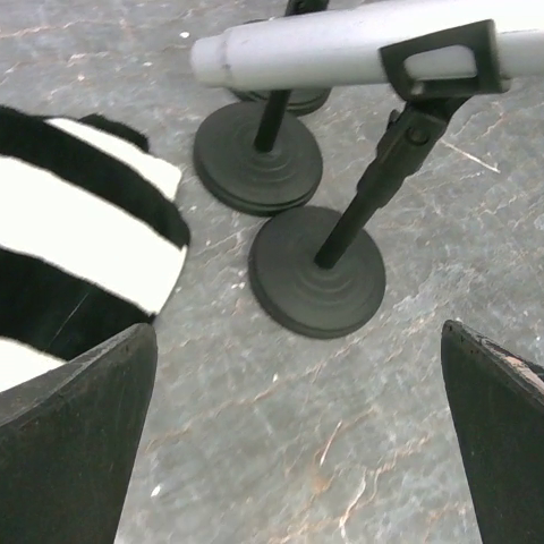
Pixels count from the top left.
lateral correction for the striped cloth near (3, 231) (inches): left 7
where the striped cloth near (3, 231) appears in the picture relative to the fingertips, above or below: above
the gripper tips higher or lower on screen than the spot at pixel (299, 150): lower
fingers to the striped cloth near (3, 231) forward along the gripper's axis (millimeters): 135
